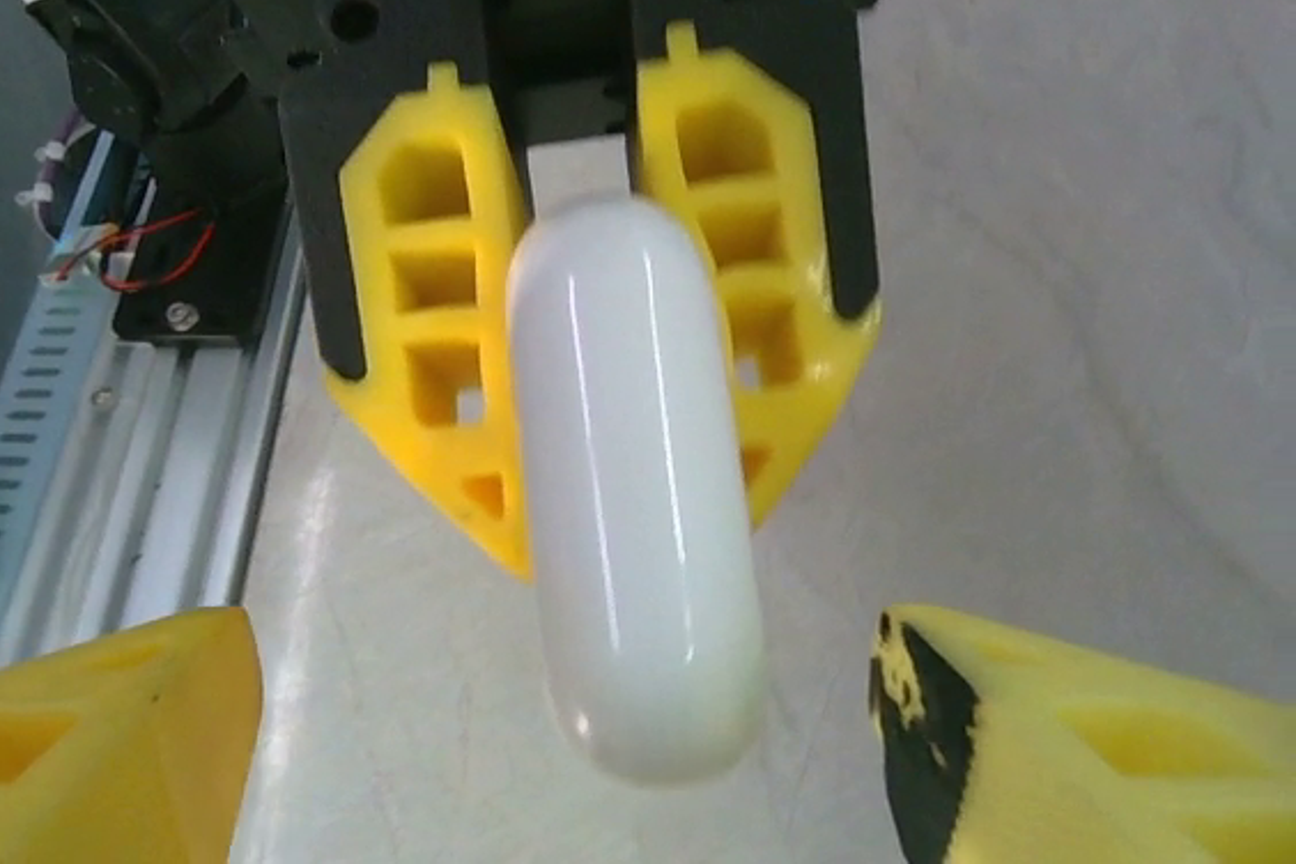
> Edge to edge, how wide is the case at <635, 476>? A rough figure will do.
2cm
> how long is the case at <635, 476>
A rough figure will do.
6cm
